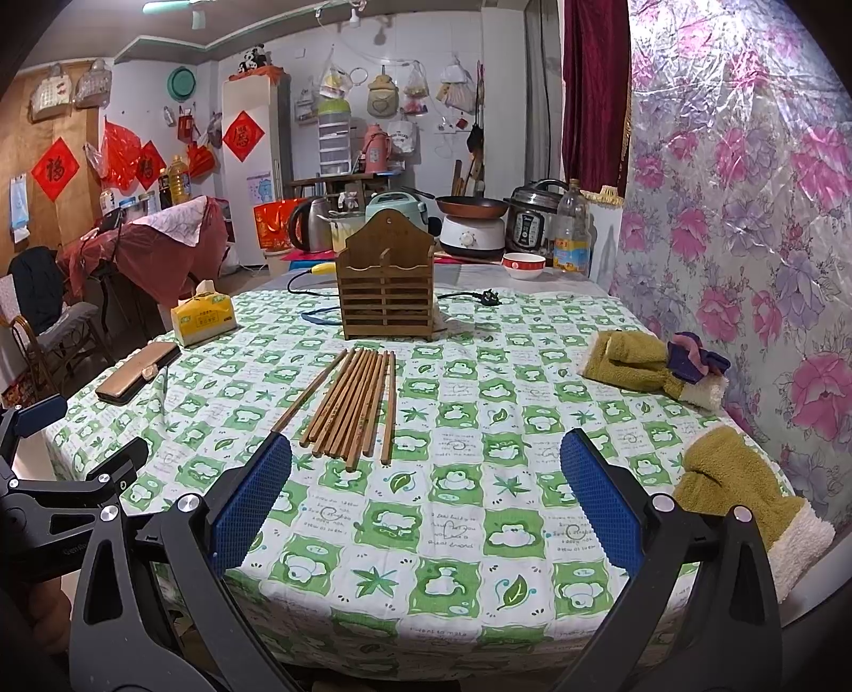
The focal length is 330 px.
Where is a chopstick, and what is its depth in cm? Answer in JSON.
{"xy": [303, 397], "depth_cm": 35.9}
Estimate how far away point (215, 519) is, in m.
0.060
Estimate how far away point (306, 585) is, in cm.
15.9
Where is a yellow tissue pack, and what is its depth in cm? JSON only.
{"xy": [205, 315], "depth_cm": 49.6}
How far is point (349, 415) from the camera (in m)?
0.332
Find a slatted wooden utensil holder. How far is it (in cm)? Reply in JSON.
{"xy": [386, 272], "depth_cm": 46.9}
